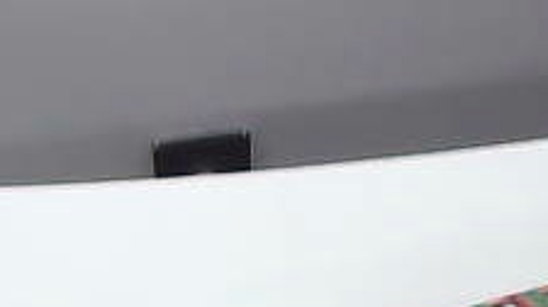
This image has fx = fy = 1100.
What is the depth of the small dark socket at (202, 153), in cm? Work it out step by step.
Real size ≈ 8.7 cm
Edge pixels: (151, 156), (251, 151)
Size in pixels = √((251 − 151)² + (156 − 151)²) = 100 px
Depth = focal length × real size ÷ size in pixels = 1100 × 8.7 ÷ 100 = 95.7 cm
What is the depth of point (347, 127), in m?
0.964
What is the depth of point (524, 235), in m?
0.481
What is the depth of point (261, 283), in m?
0.469
